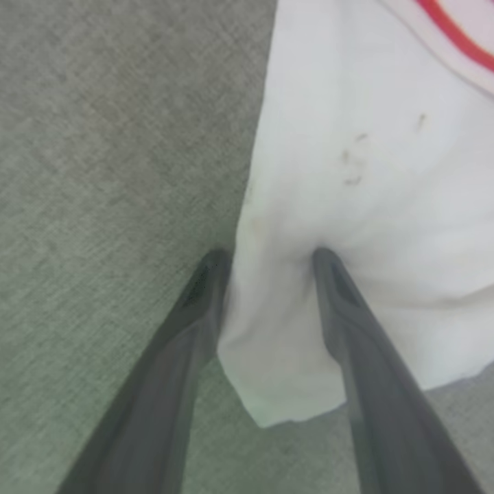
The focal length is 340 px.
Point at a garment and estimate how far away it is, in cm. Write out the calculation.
Pixel: (414, 175)
Edges: (222, 364), (486, 69)
Size in pixels = sqrt((486 - 222)^2 + (364 - 69)^2) = 396 px
Actual size ≈ 11.2 cm
Distance = focal length * actual size / size in pixels = 340 * 11.2 / 396 = 9.6 cm
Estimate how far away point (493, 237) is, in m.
0.101
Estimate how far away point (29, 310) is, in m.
0.084
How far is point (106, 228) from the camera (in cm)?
8.2
